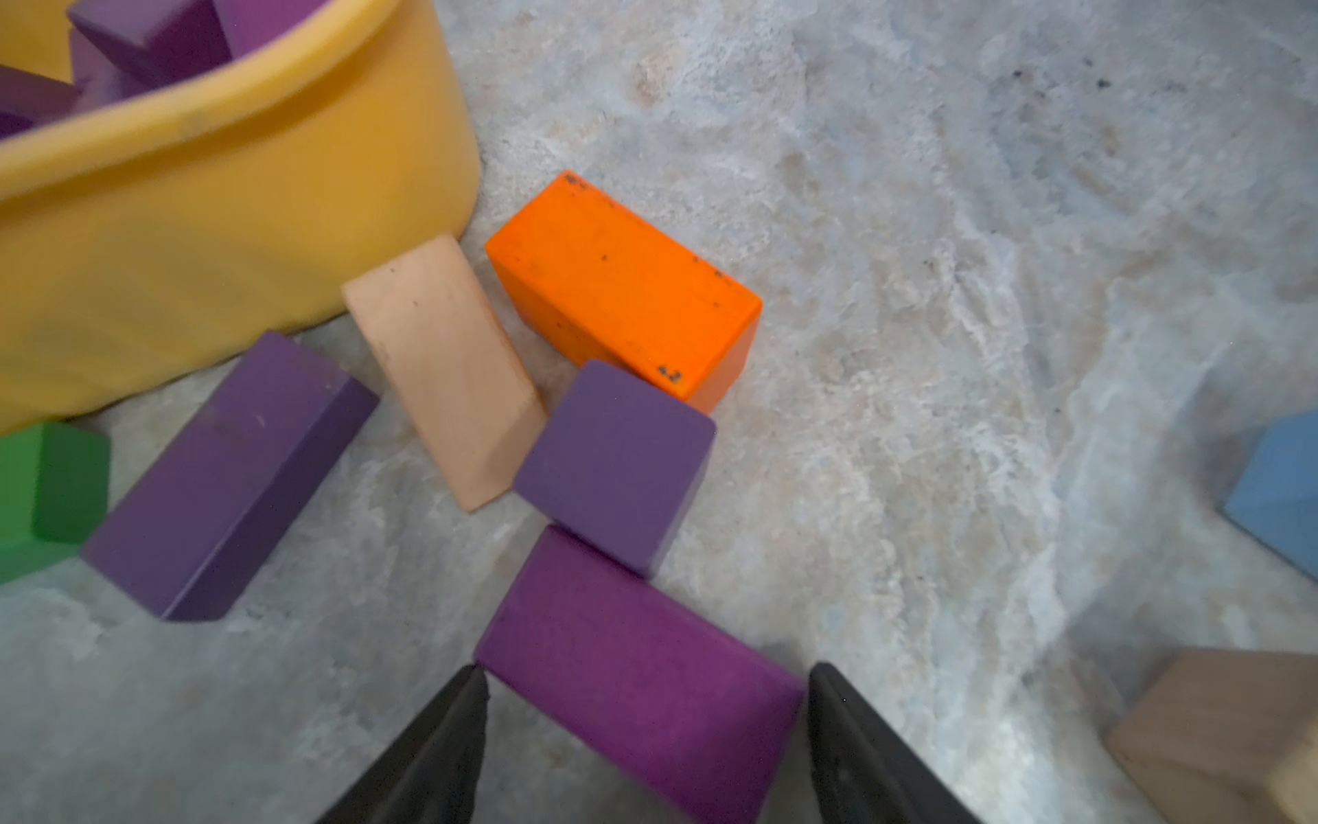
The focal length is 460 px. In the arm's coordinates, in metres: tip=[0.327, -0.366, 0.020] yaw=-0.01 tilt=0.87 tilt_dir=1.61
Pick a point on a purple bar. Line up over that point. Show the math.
Purple bar: pixel (636, 706)
Spot straight below the gripper: (650, 679)
Error right in the image ~ -0.002 m
Error up in the image ~ -0.003 m
Image right, in the arm's axes = (cos(yaw), sin(yaw)) = (cos(-0.01), sin(-0.01)) = (1.000, -0.010)
Image up, in the arm's axes = (-sin(yaw), cos(yaw)) = (0.010, 1.000)
Move = error right * image right + error up * image up = -0.002 * (1.000, -0.010) + (-0.003) * (0.010, 1.000) = (-0.002, -0.003) m
Goal = tip + move = (0.327, -0.366) + (-0.002, -0.003) = (0.325, -0.369) m
Length of the move = sqrt((-0.002)**2 + (-0.003)**2) = 0.004 m
Lined up before the move (within 0.02 m)? 0.004 < 0.02, so yes
